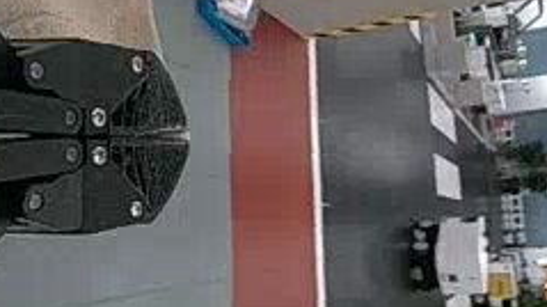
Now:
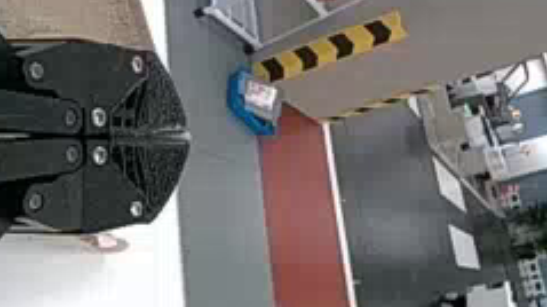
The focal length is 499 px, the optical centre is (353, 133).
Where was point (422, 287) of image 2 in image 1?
[397, 212]
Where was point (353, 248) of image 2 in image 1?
[326, 170]
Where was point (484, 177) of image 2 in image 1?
[479, 110]
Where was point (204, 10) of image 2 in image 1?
out of view
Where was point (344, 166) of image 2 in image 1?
[327, 86]
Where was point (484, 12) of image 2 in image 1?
out of view
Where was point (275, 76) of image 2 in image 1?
out of view
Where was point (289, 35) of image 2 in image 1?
out of view
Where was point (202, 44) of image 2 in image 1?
out of view
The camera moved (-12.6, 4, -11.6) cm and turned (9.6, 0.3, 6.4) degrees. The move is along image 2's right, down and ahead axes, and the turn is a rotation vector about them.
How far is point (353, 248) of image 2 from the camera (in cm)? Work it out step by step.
In image 1: (326, 170)
Lens distortion: small
Corrected for the turn = (326, 170) rotated by (-9.6, -0.3, -6.4) degrees = (332, 259)
Disparity in x = 332 − 353 = -21 px
Pixels from centre = 332 − 353 = -21 px
Depth = (focal length × move right − pixels from centre × move ahead) ÷ disparity = (499 × (-12.6) − (-21) × (-11.6)) ÷ (-21) = (-6287.4 − 243.6) ÷ (-21) = -6531 ÷ (-21) = 311.0 cm
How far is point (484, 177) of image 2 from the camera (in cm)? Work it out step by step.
In image 1: (479, 110)
Lens distortion: small
Corrected for the turn = (479, 110) rotated by (-9.6, -0.3, -6.4) degrees = (478, 180)
Disparity in x = 478 − 484 = -6 px, too small to triangulate
Depth by eye ≈ 1125.6 cm
